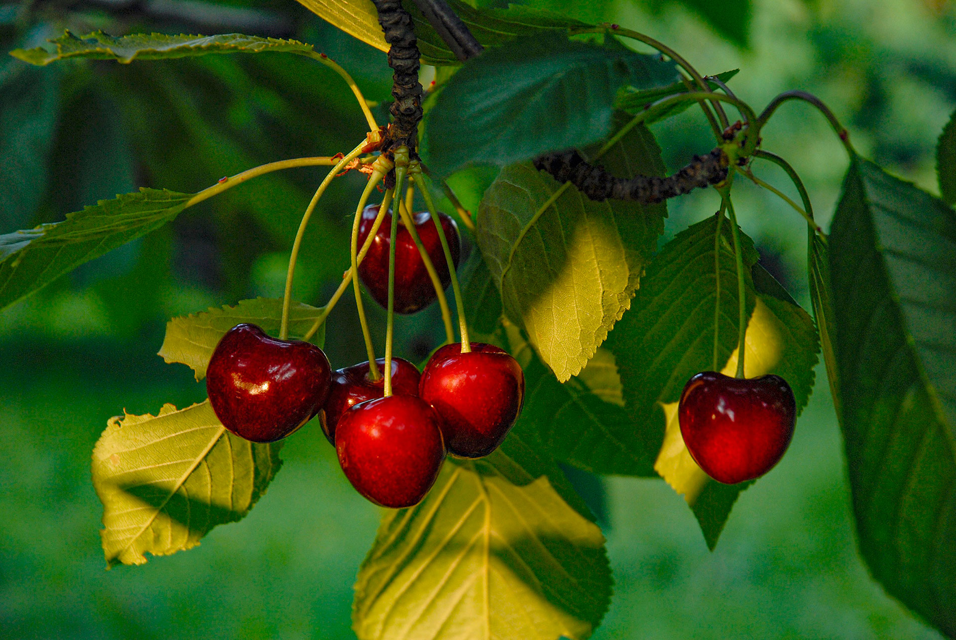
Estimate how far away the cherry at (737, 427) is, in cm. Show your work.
Edge pixels: (679, 424), (795, 424)
True span ≈ 2.3 cm
Apparent span = 795 - 679 = 116 px
Focal length ≈ 3480 px
Depth = focal length × true span / apparent span = 3480 × 2.3 / 116 = 69.0 cm
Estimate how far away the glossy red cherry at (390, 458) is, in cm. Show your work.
Edge pixels: (393, 394), (392, 508)
True span ≈ 2.2 cm
Apparent span = √((393 - 392)² + (508 - 394)²) = 114 px
Depth = focal length × true span / apparent span = 3480 × 2.2 / 114 = 67.2 cm
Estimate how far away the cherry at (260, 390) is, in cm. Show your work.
Edge pixels: (206, 382), (331, 382)
True span ≈ 2.5 cm
Apparent span = 331 - 206 = 125 px
Depth = focal length × true span / apparent span = 3480 × 2.5 / 125 = 69.6 cm
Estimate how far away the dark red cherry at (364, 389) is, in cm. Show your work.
Edge pixels: (320, 426), (417, 368)
True span ≈ 2.3 cm
Apparent span = √((417 - 320)² + (426 - 368)²) = 113 px
Depth = focal length × true span / apparent span = 3480 × 2.3 / 113 = 70.8 cm
